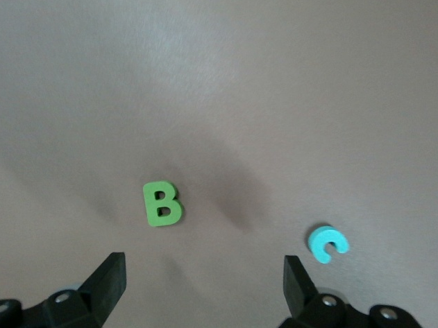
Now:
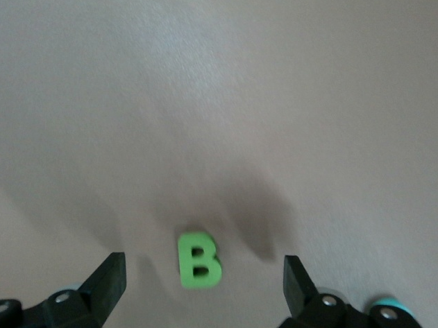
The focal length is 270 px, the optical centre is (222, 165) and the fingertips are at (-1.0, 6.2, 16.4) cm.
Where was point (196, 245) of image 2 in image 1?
[159, 190]
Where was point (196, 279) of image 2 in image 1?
[160, 217]
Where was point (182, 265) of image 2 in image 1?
[148, 207]
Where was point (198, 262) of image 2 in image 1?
[161, 204]
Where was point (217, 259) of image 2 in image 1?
[177, 201]
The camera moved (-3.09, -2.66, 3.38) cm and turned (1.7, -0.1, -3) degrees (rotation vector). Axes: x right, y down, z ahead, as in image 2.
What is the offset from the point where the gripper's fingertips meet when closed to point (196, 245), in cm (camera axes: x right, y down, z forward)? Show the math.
Match in image 1: (159, 190)
Lens distortion: small
With the camera's turn undone = (159, 190) rotated by (-1.7, 0.1, 3) degrees = (158, 195)
Parallax in y = 195 − 245 = -50 px
Pixels from centre = 195 − 165 = 30 px
Depth = (focal length × move down − pixels from centre × move ahead) / parallax = (270 × (-2.66) − 30 × 3.38) / (-50) = (-718.2 − 101.4) / (-50) = -819.6 / (-50) = 16.4 cm
Right of the camera = (x − centre x) × depth / focal length = (196 − 222) × 16.4 / 270 = -1.6 cm
Down from the camera = (y − centre y) × depth / focal length = (245 − 165) × 16.4 / 270 = 4.9 cm
From the fingertips = (right, down, depth) − fingertips = (-1.6, 4.9, 16.4) − (-1.0, 6.2, 16.4) = (-0.6, -1.3, 0.0) cm
Between the fingers? maybe
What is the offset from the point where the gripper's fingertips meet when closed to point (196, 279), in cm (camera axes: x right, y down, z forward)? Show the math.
Match in image 1: (160, 217)
Lens distortion: small
With the camera's turn undone = (160, 217) rotated by (-1.7, 0.1, 3) degrees = (157, 222)
Parallax in y = 222 − 279 = -57 px
Pixels from centre = 222 − 165 = 57 px
Depth = (focal length × move down − pixels from centre × move ahead) / parallax = (270 × (-2.66) − 57 × 3.38) / (-57) = (-718.2 − 192.66) / (-57) = -910.86 / (-57) = 16.0 cm
Right of the camera = (x − centre x) × depth / focal length = (196 − 222) × 16.0 / 270 = -1.5 cm
Down from the camera = (y − centre y) × depth / focal length = (279 − 165) × 16.0 / 270 = 6.8 cm
From the fingertips = (right, down, depth) − fingertips = (-1.5, 6.8, 16.0) − (-1.0, 6.2, 16.4) = (-0.5, 0.6, -0.4) cm
Between the fingers? yes
